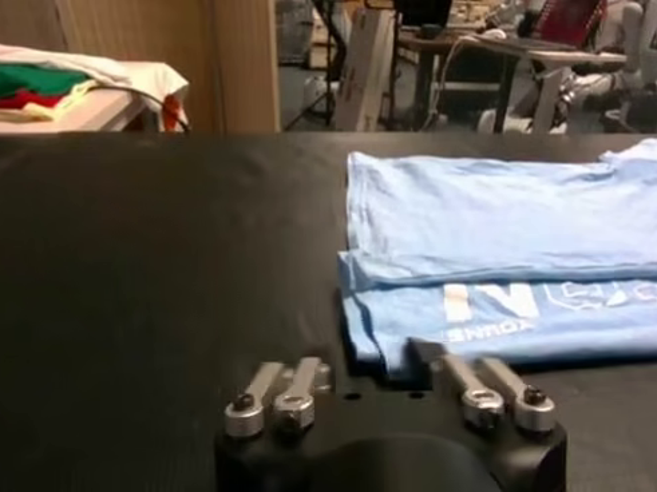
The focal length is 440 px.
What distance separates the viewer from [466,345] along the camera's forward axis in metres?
0.242

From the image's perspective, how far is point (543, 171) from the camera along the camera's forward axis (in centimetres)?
46.4

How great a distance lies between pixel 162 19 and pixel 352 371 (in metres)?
1.731

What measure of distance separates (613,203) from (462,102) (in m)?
3.744

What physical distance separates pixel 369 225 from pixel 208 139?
28.4 centimetres

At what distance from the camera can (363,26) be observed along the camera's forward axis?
2495 millimetres

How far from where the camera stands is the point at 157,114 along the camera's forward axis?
1.062 metres

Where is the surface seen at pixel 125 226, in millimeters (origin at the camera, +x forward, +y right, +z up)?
(360, -161, 15)

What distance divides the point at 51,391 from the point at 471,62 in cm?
401.0

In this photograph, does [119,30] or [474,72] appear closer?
[119,30]

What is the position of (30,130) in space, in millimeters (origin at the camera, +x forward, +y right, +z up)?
(568, -369, 144)

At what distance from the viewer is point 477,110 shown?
12.446 ft

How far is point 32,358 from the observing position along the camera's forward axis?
23.9cm

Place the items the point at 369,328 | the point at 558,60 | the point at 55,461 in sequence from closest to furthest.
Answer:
the point at 55,461
the point at 369,328
the point at 558,60

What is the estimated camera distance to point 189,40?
1.692 m

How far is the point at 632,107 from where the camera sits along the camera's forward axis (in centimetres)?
179.4

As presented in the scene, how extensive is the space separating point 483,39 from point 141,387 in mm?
1955

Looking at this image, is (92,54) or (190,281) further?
(92,54)

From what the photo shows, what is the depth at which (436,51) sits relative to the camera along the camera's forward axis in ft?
6.719

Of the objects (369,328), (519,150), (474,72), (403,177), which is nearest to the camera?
(369,328)

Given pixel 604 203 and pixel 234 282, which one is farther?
pixel 604 203

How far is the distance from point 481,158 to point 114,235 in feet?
1.285

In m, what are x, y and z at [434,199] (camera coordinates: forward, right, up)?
(0.403, 0.099, 0.043)
